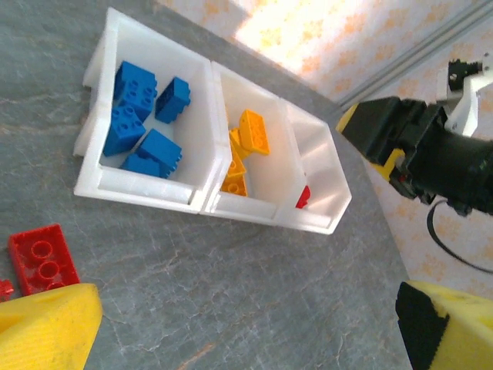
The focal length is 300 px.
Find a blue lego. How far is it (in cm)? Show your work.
Location: (156, 146)
Edge pixels: (142, 141), (177, 166)
Size in the image = √((177 - 142)² + (166 - 141)²) = 43 px
Physical size ≈ 4.2 cm
Depth = focal length × physical size / size in the image = 300 × 4.2 / 43 = 29.3 cm
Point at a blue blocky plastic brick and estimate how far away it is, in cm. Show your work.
Location: (125, 131)
Edge pixels: (121, 152), (131, 107)
Size in the image = √((131 - 121)² + (152 - 107)²) = 46 px
Physical size ≈ 4.6 cm
Depth = focal length × physical size / size in the image = 300 × 4.6 / 46 = 30.0 cm
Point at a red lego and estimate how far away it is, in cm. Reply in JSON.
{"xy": [40, 254], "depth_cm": 22.0}
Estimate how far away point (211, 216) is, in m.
0.364
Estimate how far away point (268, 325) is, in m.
0.348
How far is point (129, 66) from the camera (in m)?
0.333
